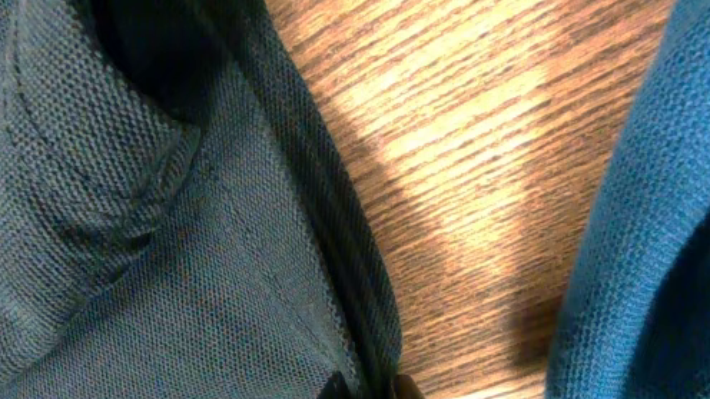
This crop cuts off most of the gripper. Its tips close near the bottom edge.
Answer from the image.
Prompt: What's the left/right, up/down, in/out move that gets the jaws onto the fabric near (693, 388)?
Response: 0.048 m to the right / 0.020 m up / 0.019 m back

